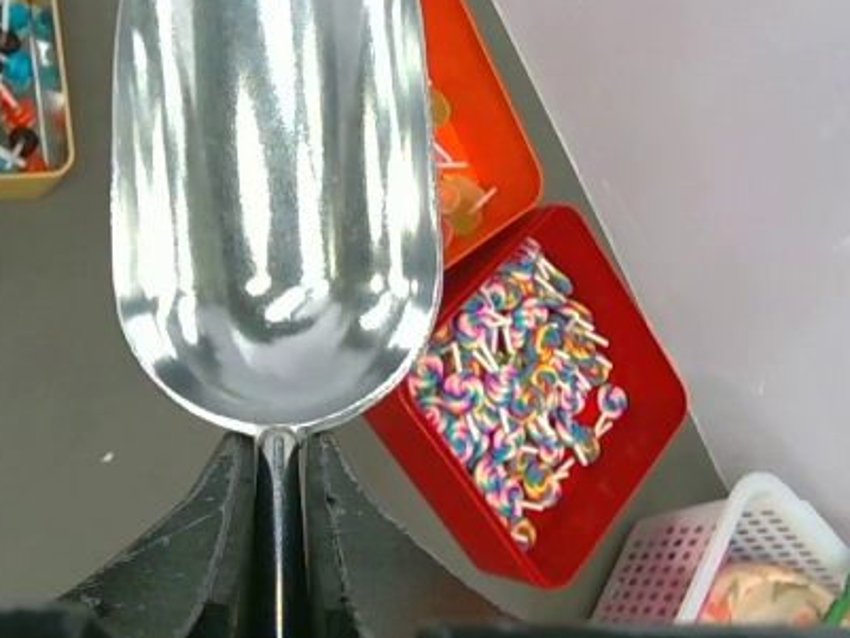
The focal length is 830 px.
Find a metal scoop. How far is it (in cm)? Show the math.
Location: (272, 191)
Edge pixels: (130, 343), (422, 343)
Apparent size = 422 - 130 = 292 px
Real size ≈ 5.0 cm
Depth = focal length · real size / apparent size = 830 · 5.0 / 292 = 14.2 cm
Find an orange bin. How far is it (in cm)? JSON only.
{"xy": [484, 134], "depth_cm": 54.1}
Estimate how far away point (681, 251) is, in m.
0.590
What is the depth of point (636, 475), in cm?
55.2
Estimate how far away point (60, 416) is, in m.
0.427
